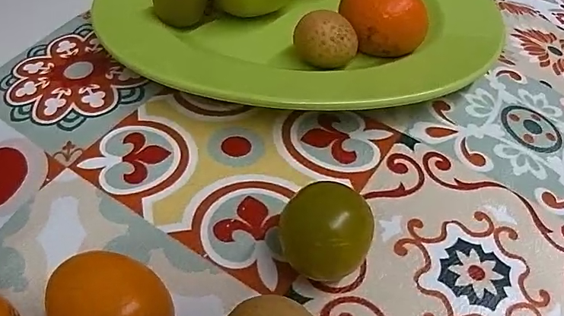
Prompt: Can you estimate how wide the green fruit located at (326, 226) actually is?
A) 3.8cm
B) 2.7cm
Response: B)

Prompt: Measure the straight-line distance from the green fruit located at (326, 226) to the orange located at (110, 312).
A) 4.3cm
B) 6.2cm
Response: B)

